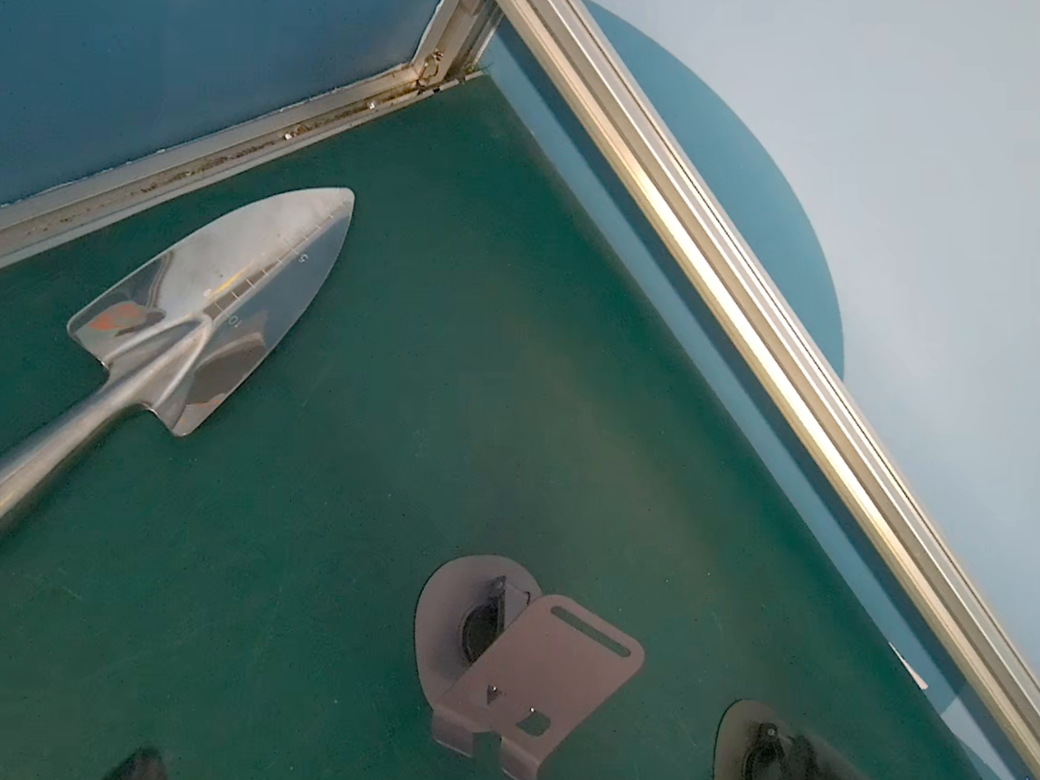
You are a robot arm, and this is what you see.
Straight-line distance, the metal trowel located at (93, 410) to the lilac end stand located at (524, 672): 0.205 m.
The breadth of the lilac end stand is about 0.093 m.
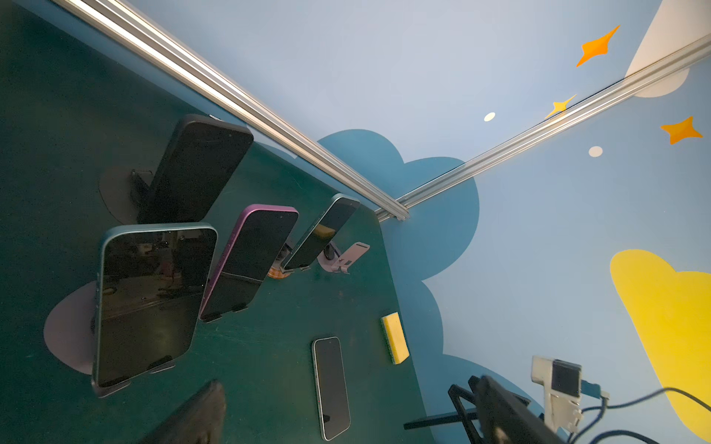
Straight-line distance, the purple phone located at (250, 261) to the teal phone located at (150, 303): 0.089 m.
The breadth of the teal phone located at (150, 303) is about 0.077 m.
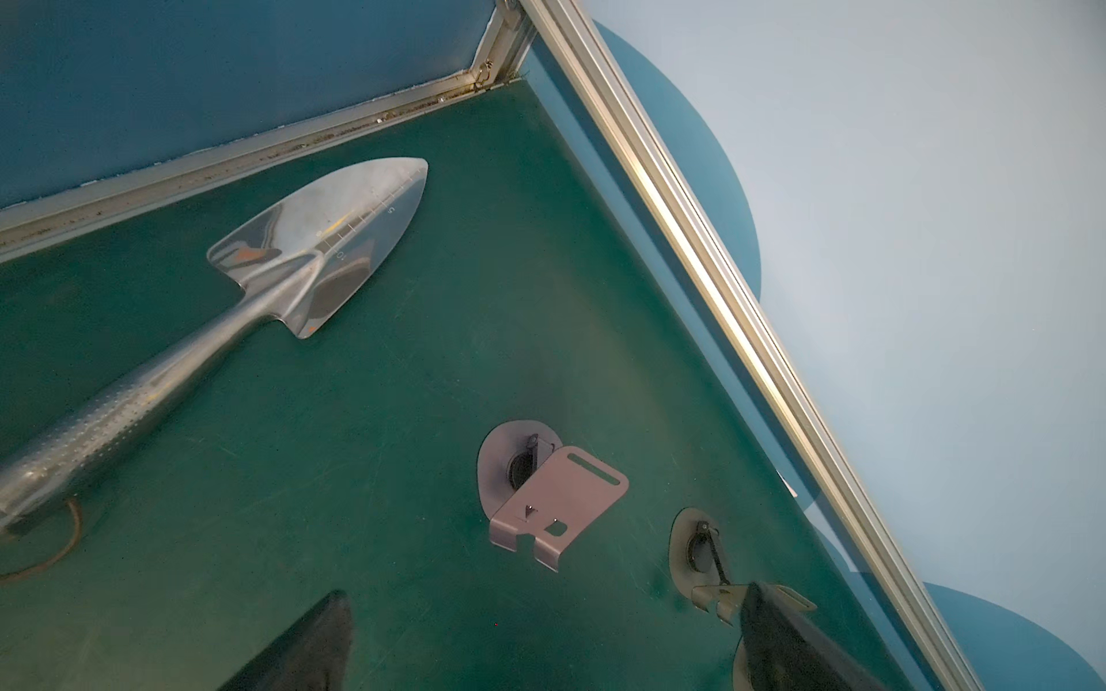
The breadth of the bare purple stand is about 0.093 m.
